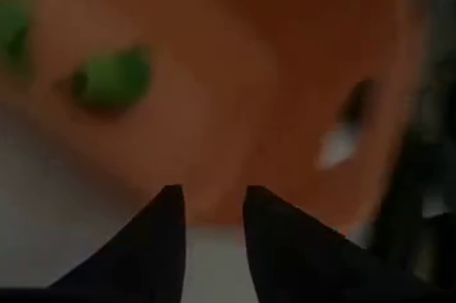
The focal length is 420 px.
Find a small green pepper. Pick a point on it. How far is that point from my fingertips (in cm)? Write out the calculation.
Where the fingertips would meet: at (218, 202), depth ≈ 10.9 cm
Small green pepper: at (112, 78), depth ≈ 17.5 cm
Forward = object depth - fingertip depth = 17.5 - 10.9 = 6.6 cm
Right of the fingertips ≈ -3.7 cm
Down from the fingertips ≈ -4.0 cm
Total distance = sqrt(forward^2 + right^2 + down^2) = sqrt(6.6^2 + (-3.7)^2 + (-4.0)^2) = 8.6 cm
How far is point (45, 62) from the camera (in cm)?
17.0
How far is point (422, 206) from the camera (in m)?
0.22
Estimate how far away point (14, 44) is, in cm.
16.5
